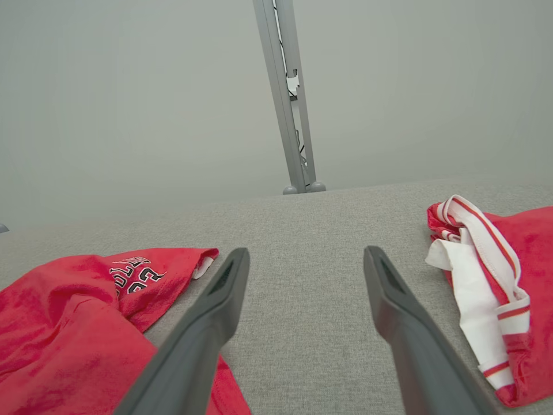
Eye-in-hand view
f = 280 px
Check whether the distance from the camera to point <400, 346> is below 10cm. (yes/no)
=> yes
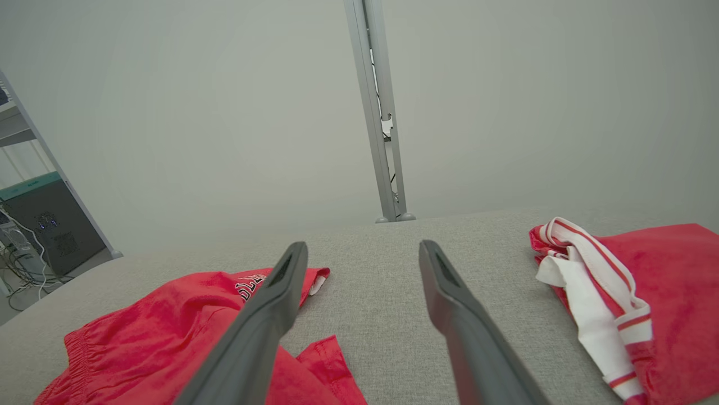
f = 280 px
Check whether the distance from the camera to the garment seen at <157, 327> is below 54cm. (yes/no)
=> yes
